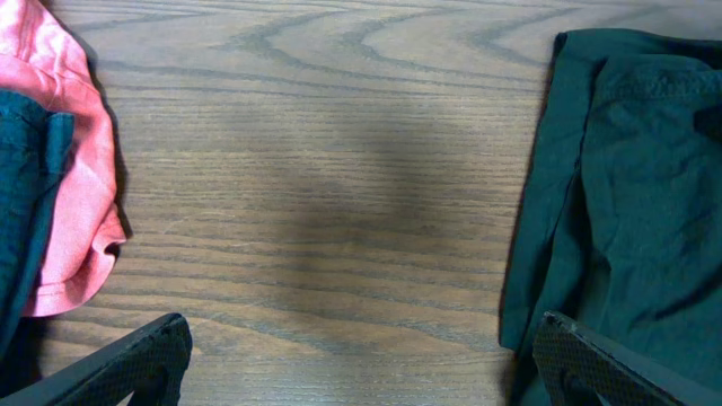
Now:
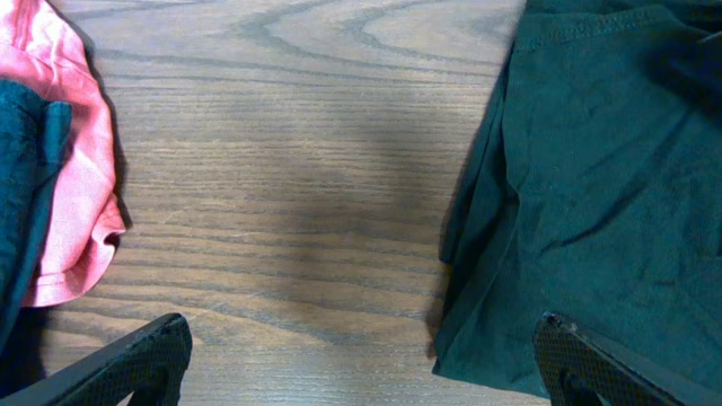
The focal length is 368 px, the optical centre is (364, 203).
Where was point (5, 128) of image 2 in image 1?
[8, 139]
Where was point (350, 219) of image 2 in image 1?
[349, 229]
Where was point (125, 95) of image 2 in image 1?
[127, 105]
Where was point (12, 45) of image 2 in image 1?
[16, 57]
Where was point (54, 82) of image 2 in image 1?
[57, 94]
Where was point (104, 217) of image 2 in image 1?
[104, 226]
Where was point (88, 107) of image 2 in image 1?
[90, 118]
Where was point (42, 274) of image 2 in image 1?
[42, 284]
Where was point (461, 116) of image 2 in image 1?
[459, 128]
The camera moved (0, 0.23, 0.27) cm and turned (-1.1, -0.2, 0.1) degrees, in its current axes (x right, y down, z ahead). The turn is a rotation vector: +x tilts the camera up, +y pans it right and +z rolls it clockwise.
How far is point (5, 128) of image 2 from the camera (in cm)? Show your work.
In image 1: (8, 139)
Lens distortion: small
Corrected for the turn = (8, 139) rotated by (1.1, 0.2, -0.1) degrees = (9, 133)
Parallax in y = 133 − 128 = 5 px, too small to triangulate
Depth by eye ≈ 21.3 cm
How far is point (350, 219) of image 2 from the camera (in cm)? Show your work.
In image 1: (349, 229)
Lens distortion: small
Corrected for the turn = (349, 229) rotated by (1.1, 0.2, -0.1) degrees = (350, 222)
Parallax in y = 222 − 219 = 3 px, too small to triangulate
Depth by eye ≈ 24.9 cm
